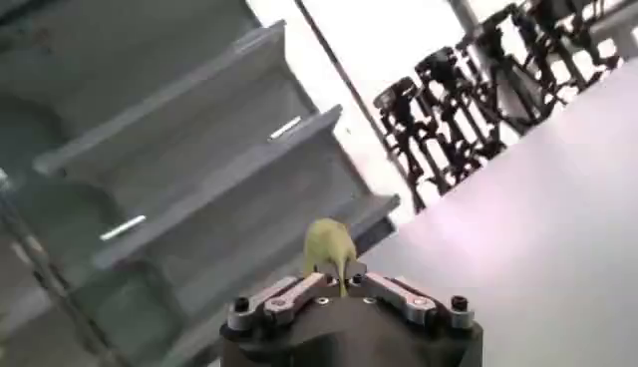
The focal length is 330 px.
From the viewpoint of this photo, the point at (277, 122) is 145.5 centimeters away.
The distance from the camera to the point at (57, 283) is 84.4 centimeters.
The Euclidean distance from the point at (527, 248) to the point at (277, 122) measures 124.4 centimeters.
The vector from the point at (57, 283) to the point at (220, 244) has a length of 58.1 centimeters.
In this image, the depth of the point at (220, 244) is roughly 135.8 centimeters.
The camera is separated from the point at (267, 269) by 124.4 centimeters.
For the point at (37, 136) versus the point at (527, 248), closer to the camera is the point at (527, 248).
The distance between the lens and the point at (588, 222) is 31.2 centimeters.
